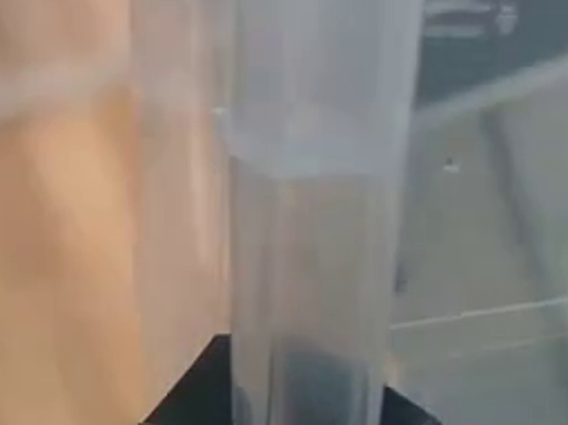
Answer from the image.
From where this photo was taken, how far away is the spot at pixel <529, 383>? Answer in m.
0.270
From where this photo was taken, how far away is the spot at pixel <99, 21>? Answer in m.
0.452
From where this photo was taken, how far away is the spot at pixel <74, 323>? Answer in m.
0.422
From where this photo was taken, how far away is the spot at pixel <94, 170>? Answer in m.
0.439
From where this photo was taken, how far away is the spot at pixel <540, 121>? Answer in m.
0.237
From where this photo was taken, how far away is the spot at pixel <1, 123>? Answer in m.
0.414
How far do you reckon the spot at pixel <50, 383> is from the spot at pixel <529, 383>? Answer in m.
0.269
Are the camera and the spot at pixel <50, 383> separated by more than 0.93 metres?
No.
